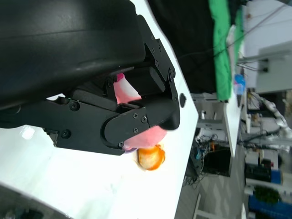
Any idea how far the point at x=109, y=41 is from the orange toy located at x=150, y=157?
0.41 metres
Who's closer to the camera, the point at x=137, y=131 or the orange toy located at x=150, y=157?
The point at x=137, y=131
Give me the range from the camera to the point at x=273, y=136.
2.56 metres
